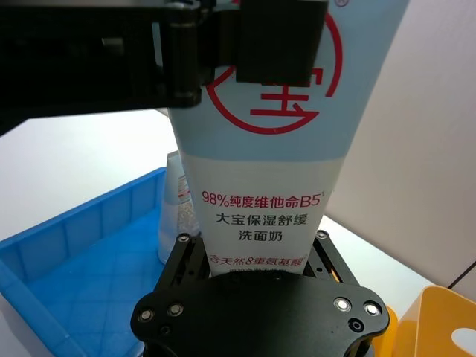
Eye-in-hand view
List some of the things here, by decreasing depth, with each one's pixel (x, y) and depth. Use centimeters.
1. blue plastic tray: [76, 277]; 34.2 cm
2. clear plastic bottle: [178, 216]; 32.1 cm

